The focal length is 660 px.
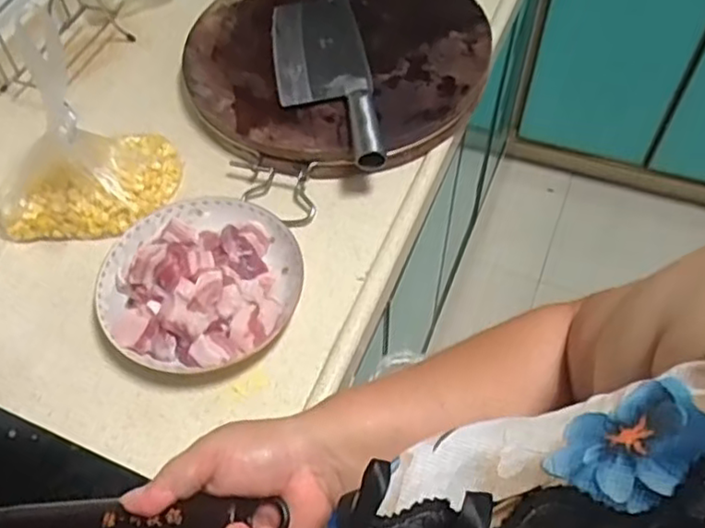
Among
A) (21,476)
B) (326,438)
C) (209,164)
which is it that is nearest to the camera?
(326,438)

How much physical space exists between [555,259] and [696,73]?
583 millimetres

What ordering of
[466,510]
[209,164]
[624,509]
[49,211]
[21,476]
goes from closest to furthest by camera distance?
1. [624,509]
2. [466,510]
3. [21,476]
4. [49,211]
5. [209,164]

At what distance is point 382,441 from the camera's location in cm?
38.4

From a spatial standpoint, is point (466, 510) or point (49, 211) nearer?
point (466, 510)

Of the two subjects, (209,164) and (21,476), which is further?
(209,164)

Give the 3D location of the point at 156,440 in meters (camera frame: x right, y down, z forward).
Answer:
(-0.176, 0.158, 0.582)

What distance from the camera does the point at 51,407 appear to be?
1.968 ft

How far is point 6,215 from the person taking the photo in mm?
702

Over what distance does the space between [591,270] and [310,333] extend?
54.63 inches

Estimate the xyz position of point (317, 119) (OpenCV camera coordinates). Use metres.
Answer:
(-0.040, -0.165, 0.752)

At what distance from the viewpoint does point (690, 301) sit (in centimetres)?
27.3

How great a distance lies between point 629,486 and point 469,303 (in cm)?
164.3

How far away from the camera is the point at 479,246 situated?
6.096ft

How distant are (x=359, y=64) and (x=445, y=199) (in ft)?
3.583

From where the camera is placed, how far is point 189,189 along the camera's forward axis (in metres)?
0.756

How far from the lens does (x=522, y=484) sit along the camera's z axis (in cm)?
25.5

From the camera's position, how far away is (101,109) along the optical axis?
878 millimetres

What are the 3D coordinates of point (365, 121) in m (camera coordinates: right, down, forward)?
(0.014, -0.156, 0.722)

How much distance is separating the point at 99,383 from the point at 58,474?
0.293 ft

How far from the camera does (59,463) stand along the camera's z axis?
569 millimetres

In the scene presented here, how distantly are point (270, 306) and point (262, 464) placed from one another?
27.0 cm

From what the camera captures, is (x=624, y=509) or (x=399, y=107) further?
(x=399, y=107)
